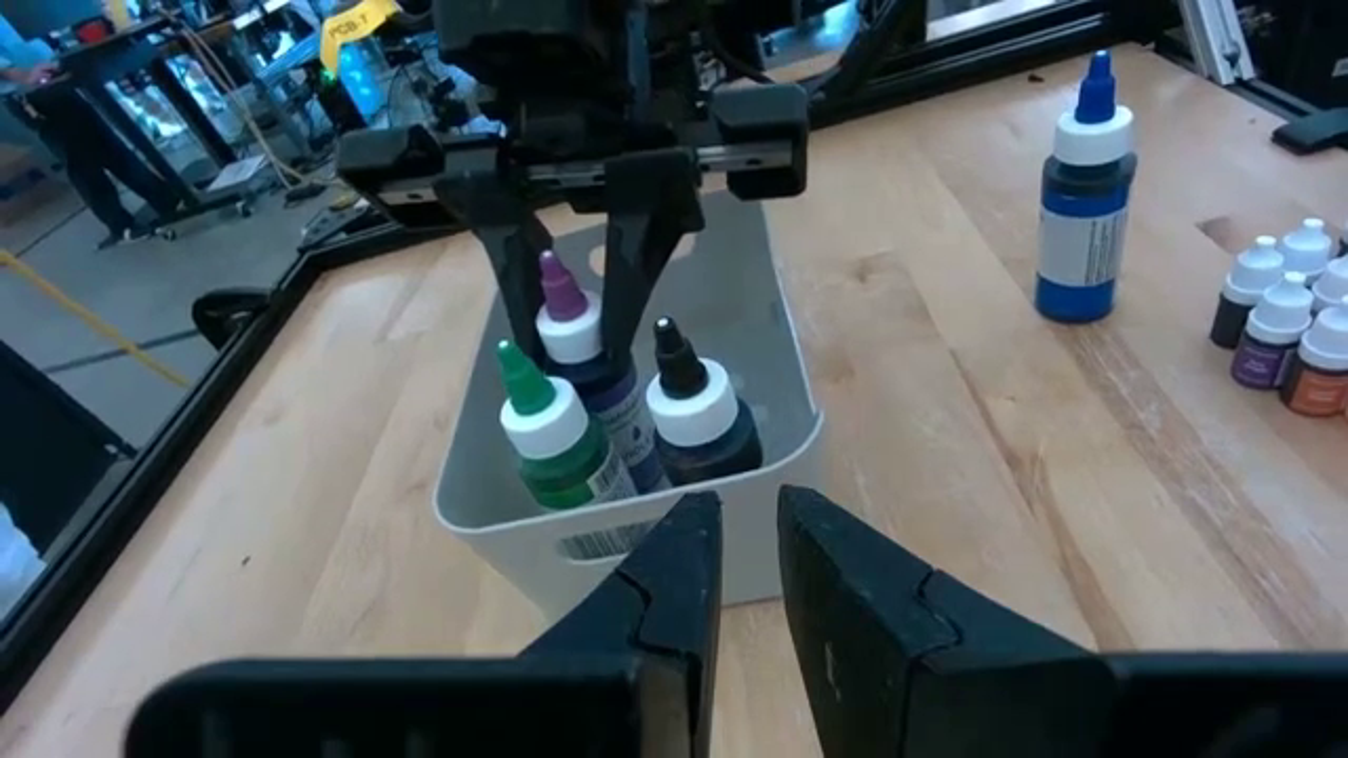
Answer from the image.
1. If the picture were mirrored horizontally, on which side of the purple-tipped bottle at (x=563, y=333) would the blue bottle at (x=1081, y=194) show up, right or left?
Left
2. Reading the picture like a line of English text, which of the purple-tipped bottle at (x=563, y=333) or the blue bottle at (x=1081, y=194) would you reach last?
The blue bottle
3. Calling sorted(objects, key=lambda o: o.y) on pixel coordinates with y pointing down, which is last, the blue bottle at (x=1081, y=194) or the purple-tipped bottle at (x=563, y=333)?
The purple-tipped bottle
